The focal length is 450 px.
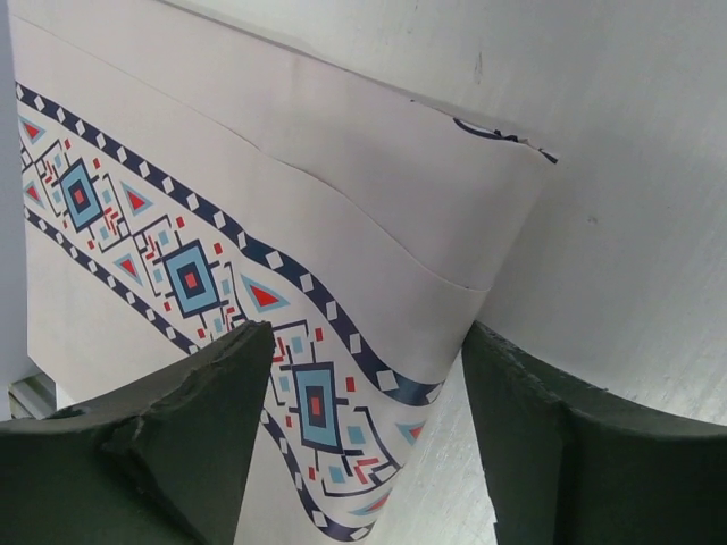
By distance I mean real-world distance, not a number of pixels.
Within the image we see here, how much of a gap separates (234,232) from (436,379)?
4.35 inches

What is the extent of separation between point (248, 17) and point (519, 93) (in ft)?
0.35

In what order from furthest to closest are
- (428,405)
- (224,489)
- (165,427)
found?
(428,405) > (224,489) > (165,427)

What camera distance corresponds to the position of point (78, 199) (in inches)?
10.30

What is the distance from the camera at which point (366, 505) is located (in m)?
0.17

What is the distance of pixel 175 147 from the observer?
0.674ft

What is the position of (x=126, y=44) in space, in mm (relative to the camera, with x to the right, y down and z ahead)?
(-111, -108, 206)

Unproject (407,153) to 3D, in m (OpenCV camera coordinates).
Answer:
(0.014, -0.041, 0.147)

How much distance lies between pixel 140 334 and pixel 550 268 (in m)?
0.23

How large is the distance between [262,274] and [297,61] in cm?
8.7

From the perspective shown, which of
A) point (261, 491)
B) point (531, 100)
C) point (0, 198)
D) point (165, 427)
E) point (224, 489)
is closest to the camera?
point (165, 427)

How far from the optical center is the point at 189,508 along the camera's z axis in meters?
0.08

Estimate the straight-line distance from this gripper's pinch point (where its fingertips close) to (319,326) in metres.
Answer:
0.03

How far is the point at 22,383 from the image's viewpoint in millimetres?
397

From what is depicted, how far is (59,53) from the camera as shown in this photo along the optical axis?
0.770 feet

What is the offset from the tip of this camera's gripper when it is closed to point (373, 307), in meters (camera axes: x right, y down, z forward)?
(0.003, -0.008, 0.006)

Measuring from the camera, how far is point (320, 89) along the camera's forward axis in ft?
0.52

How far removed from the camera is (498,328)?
14.6cm

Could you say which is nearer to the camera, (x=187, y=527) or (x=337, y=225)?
(x=187, y=527)

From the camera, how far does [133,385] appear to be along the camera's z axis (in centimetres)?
9.0

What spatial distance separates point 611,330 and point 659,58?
0.07 metres

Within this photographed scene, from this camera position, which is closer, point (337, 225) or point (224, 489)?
point (224, 489)

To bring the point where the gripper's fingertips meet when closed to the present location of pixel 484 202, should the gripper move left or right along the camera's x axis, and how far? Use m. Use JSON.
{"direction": "right", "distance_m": 0.035}

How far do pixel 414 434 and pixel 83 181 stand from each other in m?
0.23

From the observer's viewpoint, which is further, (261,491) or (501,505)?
(261,491)

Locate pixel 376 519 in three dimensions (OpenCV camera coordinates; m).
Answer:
(0.005, 0.098, 0.180)

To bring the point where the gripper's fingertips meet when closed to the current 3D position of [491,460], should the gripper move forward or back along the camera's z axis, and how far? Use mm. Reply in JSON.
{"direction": "back", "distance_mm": 36}
